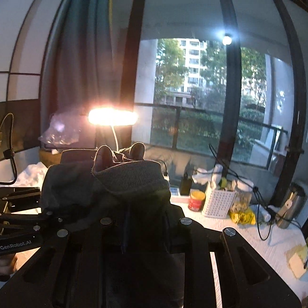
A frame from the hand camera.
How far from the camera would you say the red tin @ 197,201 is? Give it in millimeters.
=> 486 mm
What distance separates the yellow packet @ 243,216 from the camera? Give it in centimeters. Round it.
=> 40 cm
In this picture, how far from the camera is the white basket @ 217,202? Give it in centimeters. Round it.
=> 44 cm
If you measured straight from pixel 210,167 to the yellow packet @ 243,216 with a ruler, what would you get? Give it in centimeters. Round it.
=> 27 cm
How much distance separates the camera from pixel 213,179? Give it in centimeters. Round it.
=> 48 cm
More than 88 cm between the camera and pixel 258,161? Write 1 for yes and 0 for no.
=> 0
